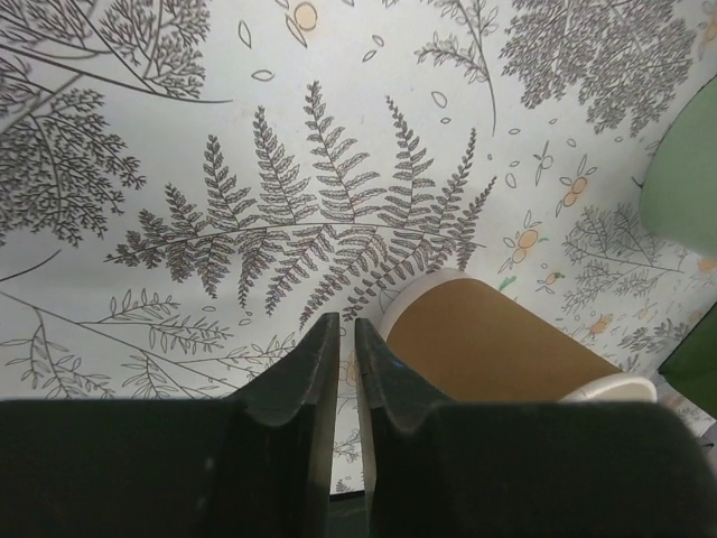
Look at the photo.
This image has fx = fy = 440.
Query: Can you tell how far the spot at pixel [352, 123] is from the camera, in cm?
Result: Around 15.6cm
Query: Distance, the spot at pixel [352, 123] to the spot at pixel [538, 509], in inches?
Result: Around 5.7in
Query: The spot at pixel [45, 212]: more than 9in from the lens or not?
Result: Nope
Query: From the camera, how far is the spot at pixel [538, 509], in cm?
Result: Around 2.9cm
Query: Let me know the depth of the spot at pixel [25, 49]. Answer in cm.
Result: Around 10.9cm
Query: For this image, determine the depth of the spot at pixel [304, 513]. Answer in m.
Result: Around 0.072m
